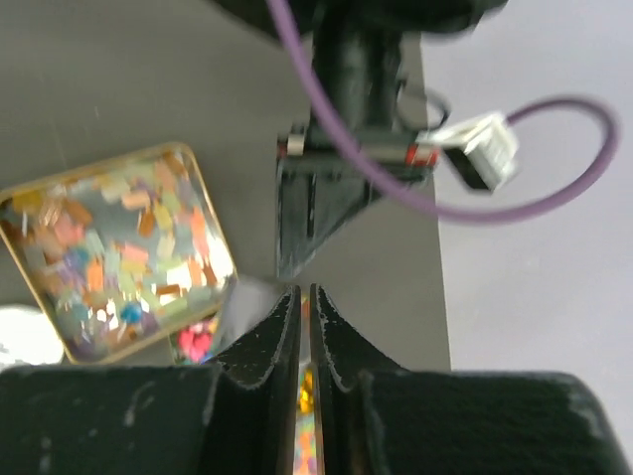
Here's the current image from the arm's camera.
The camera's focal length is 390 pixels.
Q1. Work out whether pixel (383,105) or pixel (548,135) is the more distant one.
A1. pixel (548,135)

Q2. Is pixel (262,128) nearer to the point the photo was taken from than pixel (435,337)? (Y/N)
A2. Y.

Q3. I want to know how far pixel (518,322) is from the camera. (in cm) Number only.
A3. 58.7

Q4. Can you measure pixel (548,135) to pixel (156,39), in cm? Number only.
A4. 48.2

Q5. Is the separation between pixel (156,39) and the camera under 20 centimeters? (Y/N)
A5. N.

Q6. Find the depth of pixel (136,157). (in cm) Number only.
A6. 42.5

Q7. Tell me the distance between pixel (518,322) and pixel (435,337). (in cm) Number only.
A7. 15.5

